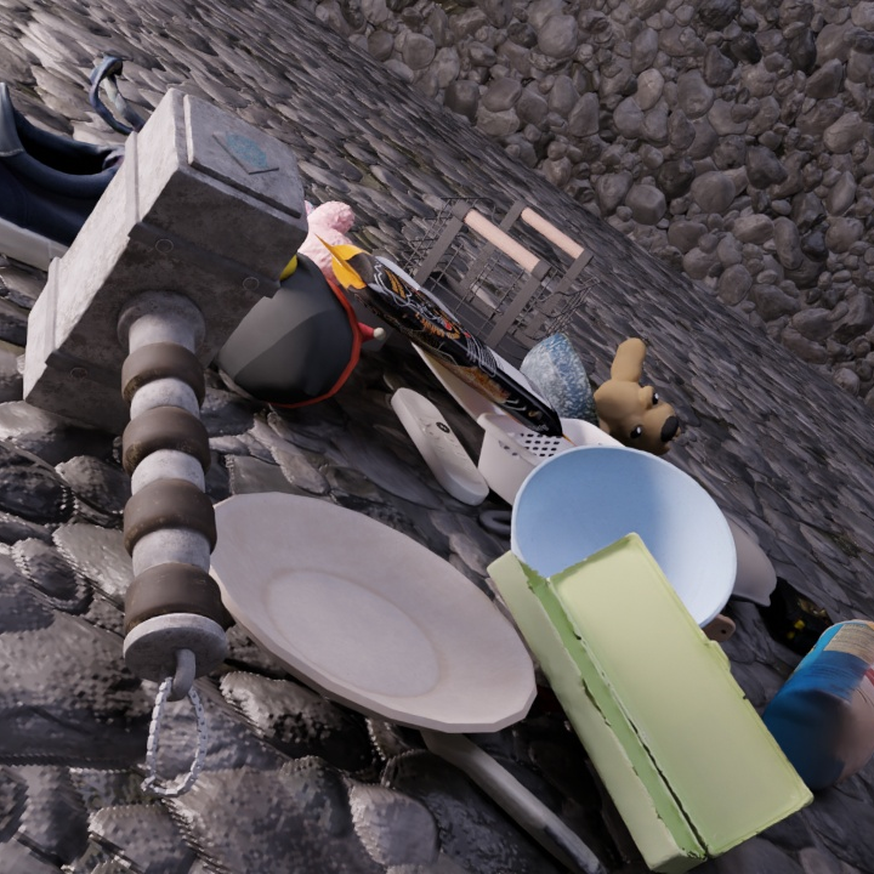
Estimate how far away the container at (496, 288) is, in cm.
117.1
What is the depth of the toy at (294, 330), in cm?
76.5
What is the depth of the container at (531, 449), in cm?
87.3
